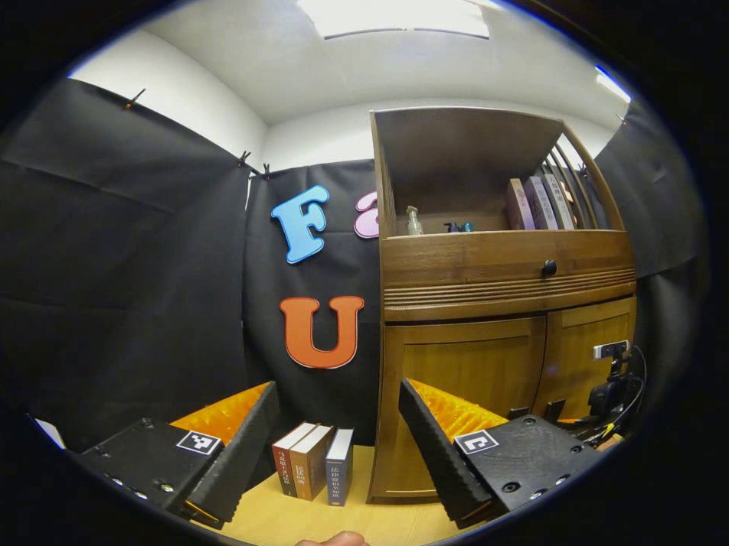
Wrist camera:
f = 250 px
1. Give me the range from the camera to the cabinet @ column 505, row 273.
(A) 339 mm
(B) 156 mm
A
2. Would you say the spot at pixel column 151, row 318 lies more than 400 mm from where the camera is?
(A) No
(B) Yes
B
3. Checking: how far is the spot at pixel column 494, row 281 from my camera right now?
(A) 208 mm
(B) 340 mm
B
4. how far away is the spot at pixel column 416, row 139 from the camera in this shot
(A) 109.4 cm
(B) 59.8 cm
B
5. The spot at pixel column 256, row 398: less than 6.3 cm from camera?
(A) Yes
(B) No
B
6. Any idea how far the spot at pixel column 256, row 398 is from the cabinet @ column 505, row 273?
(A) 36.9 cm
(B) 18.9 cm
A
